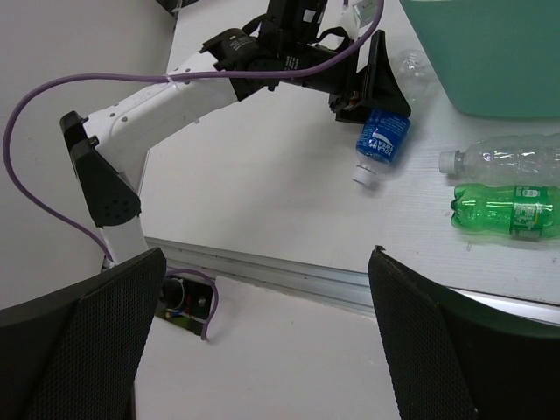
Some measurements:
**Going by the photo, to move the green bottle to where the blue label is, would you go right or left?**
left

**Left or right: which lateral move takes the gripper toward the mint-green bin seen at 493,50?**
right

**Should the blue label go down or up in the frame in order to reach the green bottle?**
down

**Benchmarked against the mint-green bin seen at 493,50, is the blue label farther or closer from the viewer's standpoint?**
farther

